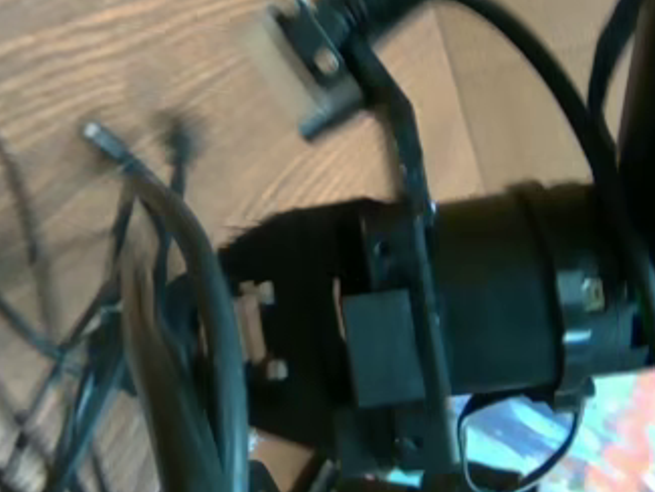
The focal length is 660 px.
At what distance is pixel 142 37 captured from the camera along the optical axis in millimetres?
405

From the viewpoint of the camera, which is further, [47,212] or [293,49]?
[47,212]

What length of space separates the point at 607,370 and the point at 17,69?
30.2 cm

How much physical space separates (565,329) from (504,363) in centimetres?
1.7

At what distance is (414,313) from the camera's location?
153mm

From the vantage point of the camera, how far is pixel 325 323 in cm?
16.7

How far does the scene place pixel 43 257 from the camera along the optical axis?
0.330 metres

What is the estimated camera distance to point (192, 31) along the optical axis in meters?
0.448

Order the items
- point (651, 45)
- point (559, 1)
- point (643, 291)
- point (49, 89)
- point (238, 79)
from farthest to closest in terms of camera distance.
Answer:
point (559, 1), point (238, 79), point (49, 89), point (643, 291), point (651, 45)

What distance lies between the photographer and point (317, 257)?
0.168 metres

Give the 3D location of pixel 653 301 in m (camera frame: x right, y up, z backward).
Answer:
(0.077, -0.013, -0.169)

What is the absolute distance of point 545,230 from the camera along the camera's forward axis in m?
0.176

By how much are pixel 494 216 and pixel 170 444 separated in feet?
0.423

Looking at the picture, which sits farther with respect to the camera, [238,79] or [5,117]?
[238,79]

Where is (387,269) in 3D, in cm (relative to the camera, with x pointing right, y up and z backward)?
(1.3, -0.5, -15.3)

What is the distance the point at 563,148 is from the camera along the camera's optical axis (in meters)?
0.881

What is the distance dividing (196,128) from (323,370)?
1.017ft

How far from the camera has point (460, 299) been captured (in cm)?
17.3

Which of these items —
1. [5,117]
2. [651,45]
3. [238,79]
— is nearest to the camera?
[651,45]

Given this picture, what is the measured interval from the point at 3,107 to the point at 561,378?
0.284 m

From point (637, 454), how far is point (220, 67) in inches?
36.73

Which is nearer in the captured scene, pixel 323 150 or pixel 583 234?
pixel 583 234

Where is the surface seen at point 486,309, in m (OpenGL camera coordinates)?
(0.039, -0.016, -0.173)
